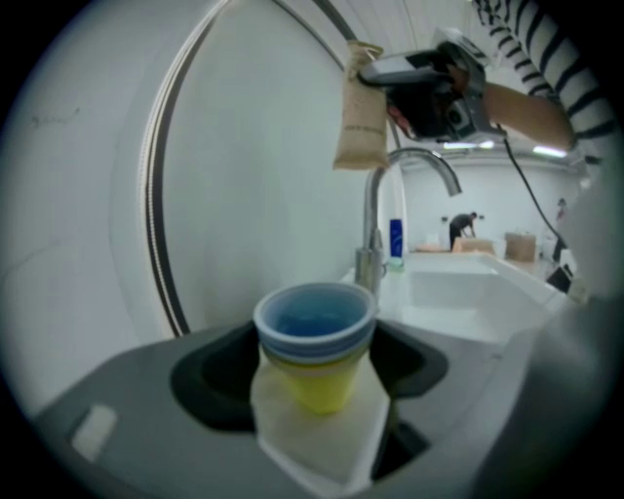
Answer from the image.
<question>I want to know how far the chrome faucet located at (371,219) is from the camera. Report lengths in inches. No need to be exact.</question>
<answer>8 in.</answer>
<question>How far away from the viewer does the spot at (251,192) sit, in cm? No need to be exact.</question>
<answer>28 cm.</answer>
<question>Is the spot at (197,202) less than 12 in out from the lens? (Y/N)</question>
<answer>Y.</answer>
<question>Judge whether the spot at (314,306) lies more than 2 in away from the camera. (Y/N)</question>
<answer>Y.</answer>
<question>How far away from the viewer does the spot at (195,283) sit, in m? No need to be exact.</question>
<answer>0.19 m.</answer>
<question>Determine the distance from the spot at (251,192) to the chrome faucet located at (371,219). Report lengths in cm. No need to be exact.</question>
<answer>24 cm.</answer>
